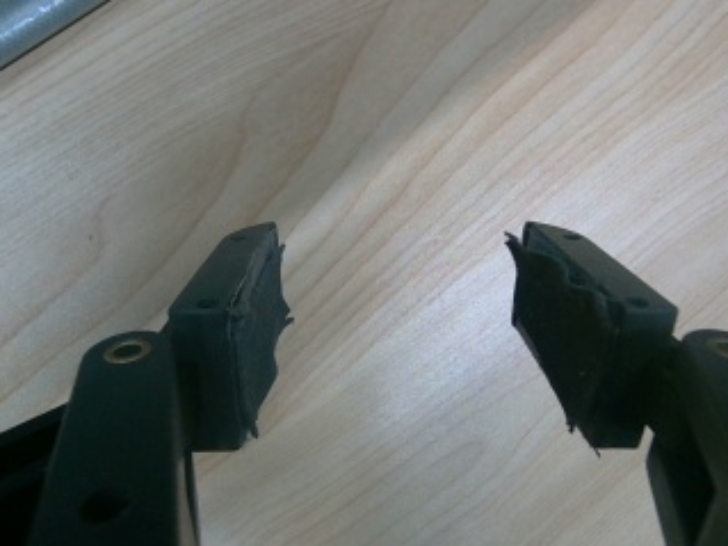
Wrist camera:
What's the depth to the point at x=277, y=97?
15.5 centimetres
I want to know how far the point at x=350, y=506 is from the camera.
15.6 centimetres
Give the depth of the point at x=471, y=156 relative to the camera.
16.4 centimetres
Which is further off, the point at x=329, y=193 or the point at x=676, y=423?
the point at x=329, y=193
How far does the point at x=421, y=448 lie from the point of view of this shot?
16.0 centimetres
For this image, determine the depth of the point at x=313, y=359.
15.5 centimetres
